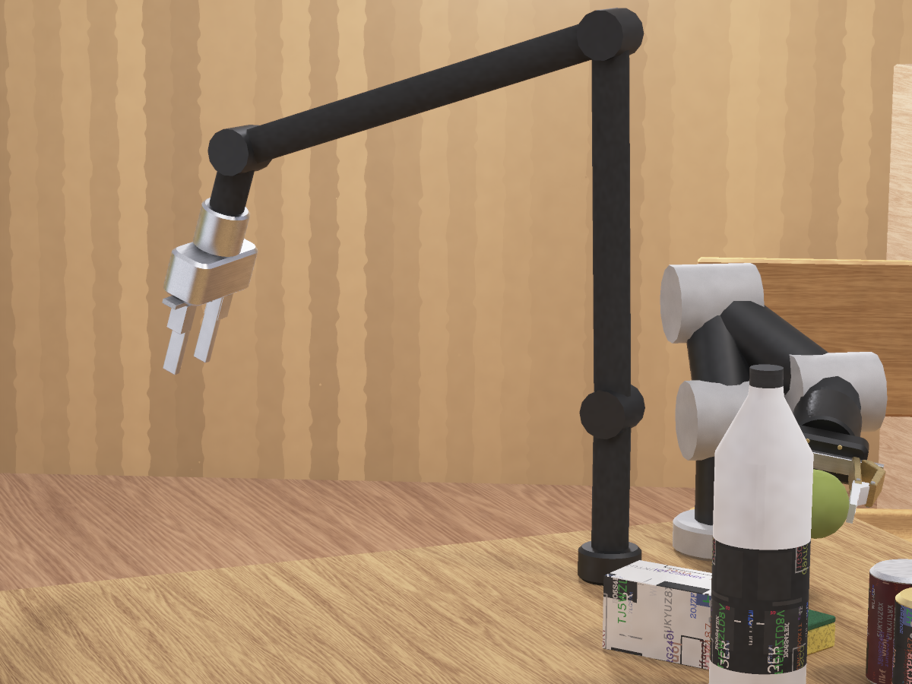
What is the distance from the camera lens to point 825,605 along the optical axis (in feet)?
8.678

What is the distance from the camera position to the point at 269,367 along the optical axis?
6.033 m

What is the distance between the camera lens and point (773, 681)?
7.515 feet

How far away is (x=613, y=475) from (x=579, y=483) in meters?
3.349

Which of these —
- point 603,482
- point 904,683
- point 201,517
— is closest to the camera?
point 904,683

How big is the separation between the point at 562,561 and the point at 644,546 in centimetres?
11.5

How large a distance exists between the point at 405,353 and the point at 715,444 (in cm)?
324.3

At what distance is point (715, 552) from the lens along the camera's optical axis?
2.301 m

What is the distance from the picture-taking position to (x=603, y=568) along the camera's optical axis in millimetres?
2703

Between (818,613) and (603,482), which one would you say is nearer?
(818,613)

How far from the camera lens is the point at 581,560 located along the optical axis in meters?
2.722

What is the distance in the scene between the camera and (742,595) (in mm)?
2280

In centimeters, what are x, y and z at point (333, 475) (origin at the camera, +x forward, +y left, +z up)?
(607.2, 29.1, -31.7)

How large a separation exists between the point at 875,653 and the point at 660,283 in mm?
3593

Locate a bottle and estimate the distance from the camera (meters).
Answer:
(761,541), 2.266 meters

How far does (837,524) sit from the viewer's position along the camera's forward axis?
2533 mm

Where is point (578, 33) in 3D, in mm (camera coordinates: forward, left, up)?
(2622, -126, 316)

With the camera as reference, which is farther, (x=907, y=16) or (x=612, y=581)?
(x=907, y=16)
